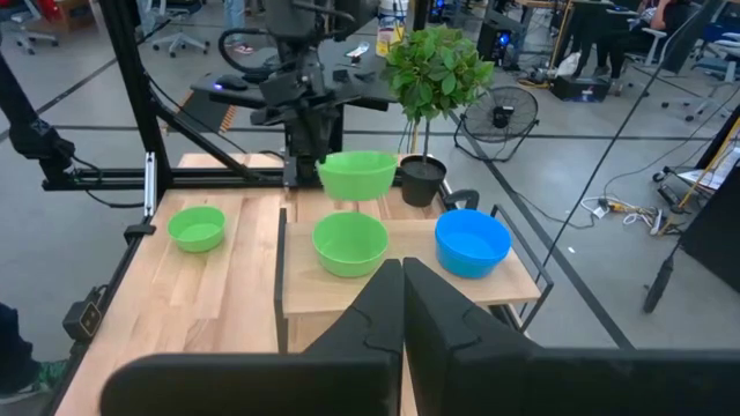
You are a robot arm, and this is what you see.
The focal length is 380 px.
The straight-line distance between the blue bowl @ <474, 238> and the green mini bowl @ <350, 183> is 240 millimeters.
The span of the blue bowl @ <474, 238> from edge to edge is 114 millimeters.
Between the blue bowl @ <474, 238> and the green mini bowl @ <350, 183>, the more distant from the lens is the blue bowl.
